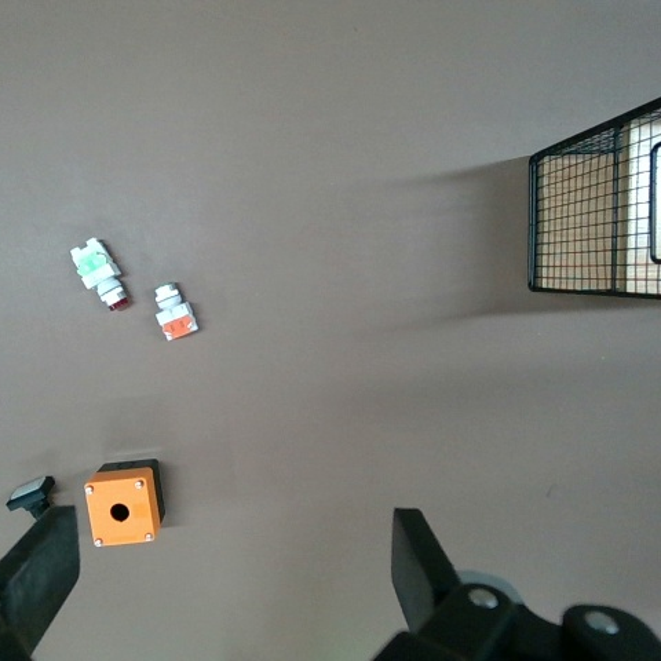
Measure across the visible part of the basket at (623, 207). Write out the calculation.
Actual span: about 15.7 cm
Edges: (616, 117), (616, 295)
Apparent span = 295 - 117 = 178 px
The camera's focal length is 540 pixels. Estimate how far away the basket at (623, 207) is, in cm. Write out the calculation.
Depth = focal length * actual span / apparent span = 540 * 15.7 / 178 = 47.6 cm
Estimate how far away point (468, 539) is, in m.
0.673
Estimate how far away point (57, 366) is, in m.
0.649
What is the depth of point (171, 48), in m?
0.603
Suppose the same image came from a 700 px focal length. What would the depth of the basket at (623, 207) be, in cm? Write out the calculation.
Depth = focal length * actual span / apparent span = 700 * 15.7 / 178 = 61.7 cm
